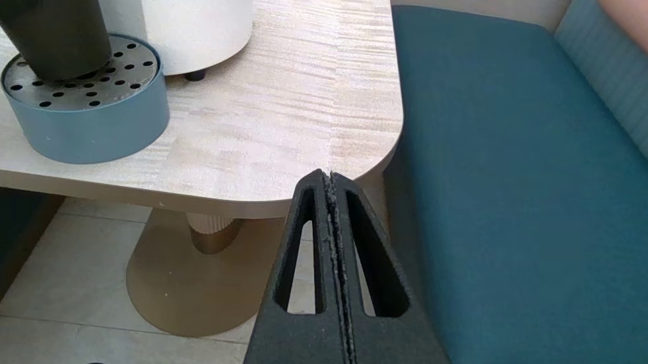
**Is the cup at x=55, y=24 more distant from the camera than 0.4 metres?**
nope

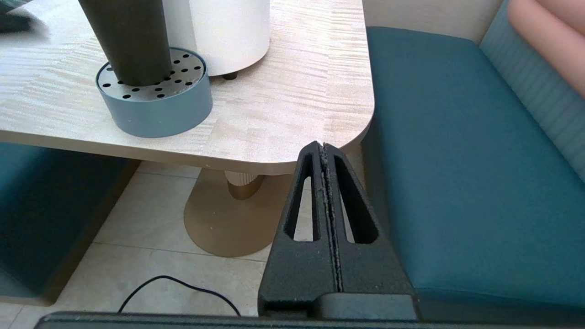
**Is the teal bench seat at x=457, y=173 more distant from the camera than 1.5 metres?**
nope

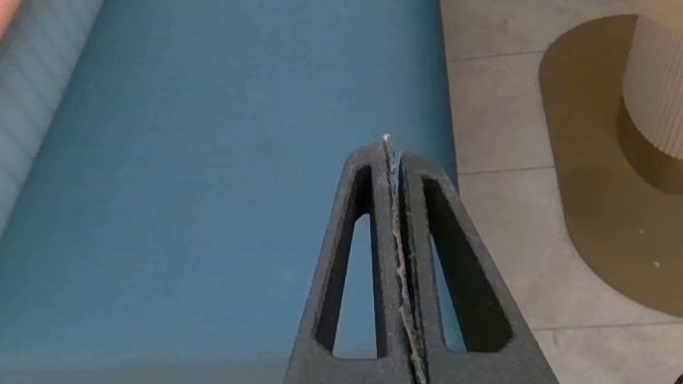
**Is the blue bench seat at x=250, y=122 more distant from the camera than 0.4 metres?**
yep

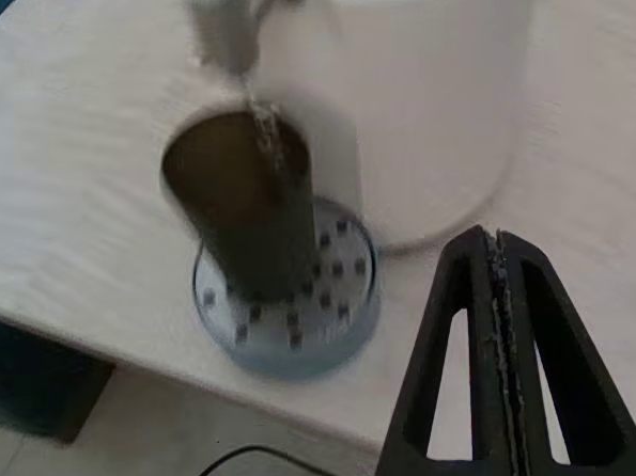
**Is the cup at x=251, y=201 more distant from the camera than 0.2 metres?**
yep

